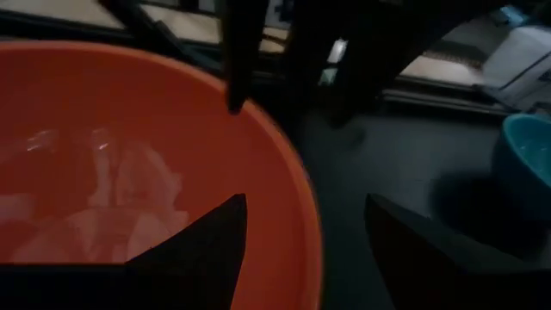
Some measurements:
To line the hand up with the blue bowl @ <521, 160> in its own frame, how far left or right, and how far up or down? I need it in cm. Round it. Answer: Move the gripper 23 cm right and 4 cm down.
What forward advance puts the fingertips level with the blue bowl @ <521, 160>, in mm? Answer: Looks like 160 mm.
